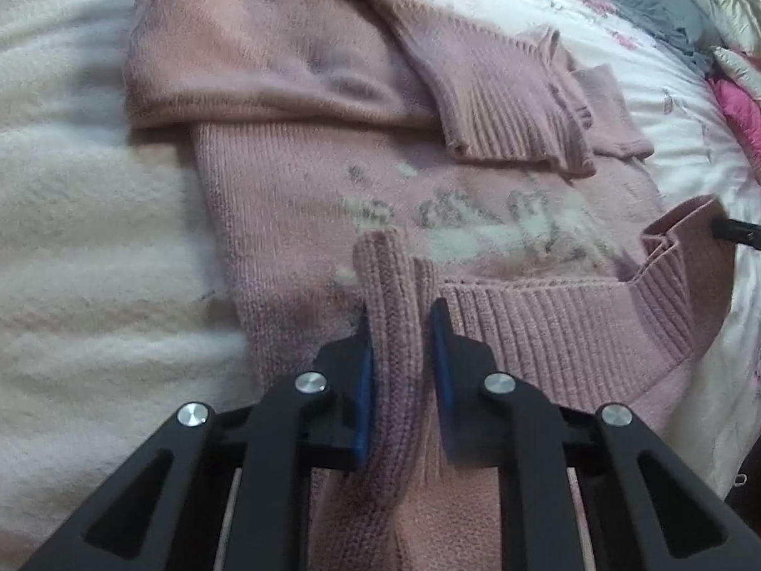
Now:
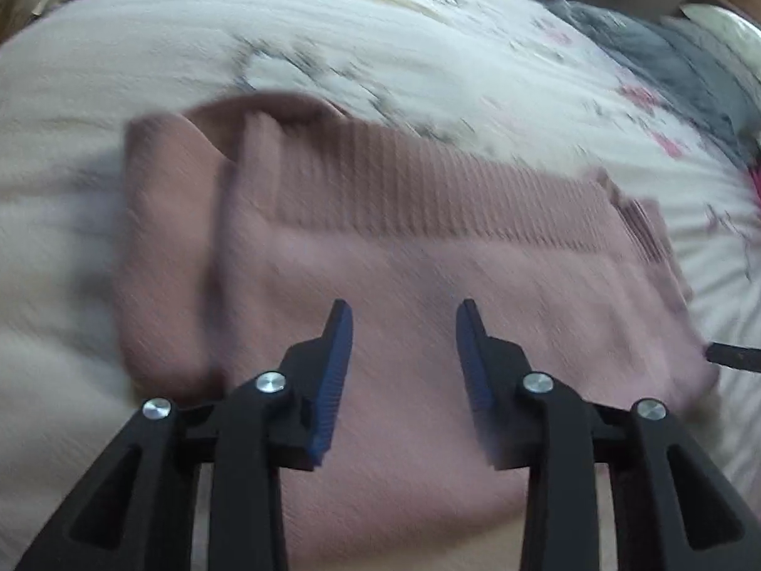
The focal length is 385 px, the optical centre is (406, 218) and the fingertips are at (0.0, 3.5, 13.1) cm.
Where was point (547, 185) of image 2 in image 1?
[502, 36]
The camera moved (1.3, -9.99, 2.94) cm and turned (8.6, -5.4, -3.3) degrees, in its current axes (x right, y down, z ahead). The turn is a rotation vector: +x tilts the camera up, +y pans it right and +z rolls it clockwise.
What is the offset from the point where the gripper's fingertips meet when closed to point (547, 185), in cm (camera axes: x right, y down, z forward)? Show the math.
In image 1: (502, 36)
Lens distortion: too large to triangulate
Depth by eye ≈ 31.2 cm
Right of the camera ≈ 12.0 cm
Down from the camera ≈ -2.8 cm
Offset = (right, down, depth) - fingertips = (12.0, -2.8, 31.2) - (0.0, 3.5, 13.1) = (12.0, -6.3, 18.1) cm
Between the fingers? no
